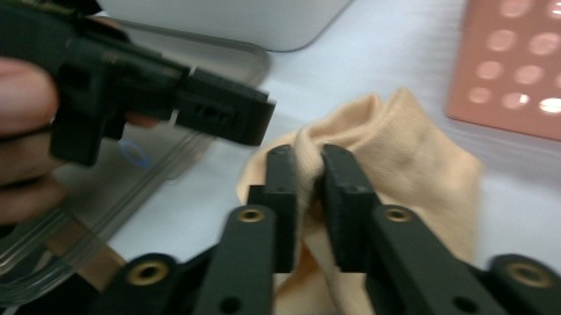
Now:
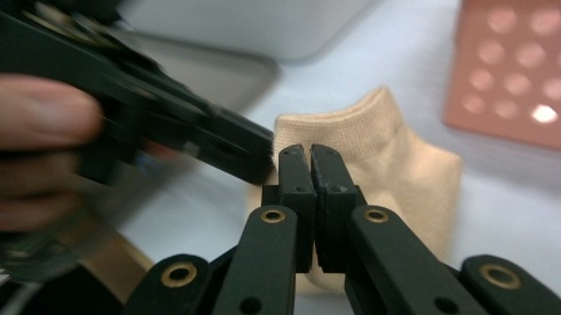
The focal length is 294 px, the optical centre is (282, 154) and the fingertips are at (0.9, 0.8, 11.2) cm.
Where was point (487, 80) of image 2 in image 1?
[496, 72]
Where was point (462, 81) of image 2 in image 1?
[469, 74]
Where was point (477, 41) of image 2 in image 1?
[487, 30]
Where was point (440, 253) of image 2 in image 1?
[462, 252]
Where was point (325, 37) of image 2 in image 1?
[318, 27]
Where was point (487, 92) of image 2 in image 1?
[495, 85]
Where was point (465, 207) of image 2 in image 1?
[484, 208]
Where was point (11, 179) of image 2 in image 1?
out of view
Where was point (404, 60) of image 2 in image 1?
[403, 46]
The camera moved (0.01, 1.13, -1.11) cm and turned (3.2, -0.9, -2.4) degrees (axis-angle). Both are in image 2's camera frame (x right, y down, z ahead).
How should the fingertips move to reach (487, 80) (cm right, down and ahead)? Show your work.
Match in image 1: (496, 72)
Lens distortion: small
With the camera's turn undone = (496, 72) rotated by (-3.2, 0.9, 2.4) degrees = (503, 98)
Parallax in y = 98 − 80 = 18 px
Pixels from centre = 98 − 154 = -56 px
Depth = (focal length × move down − pixels from centre × move ahead) ÷ parallax = (294 × 1.13 − (-56) × (-1.11)) ÷ 18 = (332.22 − 62.16) ÷ 18 = 270.06 ÷ 18 = 15.0 cm
Right of the camera = (x − centre x) × depth ÷ focal length = (487 − 282) × 15.0 ÷ 294 = 10.5 cm
Down from the camera = (y − centre y) × depth ÷ focal length = (80 − 154) × 15.0 ÷ 294 = -3.8 cm
From the fingertips = (right, down, depth) − fingertips = (10.5, -3.8, 15.0) − (0.9, 0.8, 11.2) = (9.6, -4.6, 3.8) cm
Would closing now pinch that exact spot? no
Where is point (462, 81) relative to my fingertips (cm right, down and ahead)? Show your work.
Match in image 1: (469, 74)
Lens distortion: small
With the camera's turn undone = (469, 74) rotated by (-3.2, 0.9, 2.4) degrees = (476, 99)
Parallax in y = 99 − 81 = 18 px
Pixels from centre = 99 − 154 = -55 px
Depth = (focal length × move down − pixels from centre × move ahead) ÷ parallax = (294 × 1.13 − (-55) × (-1.11)) ÷ 18 = (332.22 − 61.05) ÷ 18 = 271.17 ÷ 18 = 15.1 cm
Right of the camera ≈ 9.4 cm
Down from the camera ≈ -3.8 cm
From the fingertips = (right, down, depth) − fingertips = (9.4, -3.8, 15.1) − (0.9, 0.8, 11.2) = (8.5, -4.6, 3.9) cm
Would closing now pinch that exact spot? no
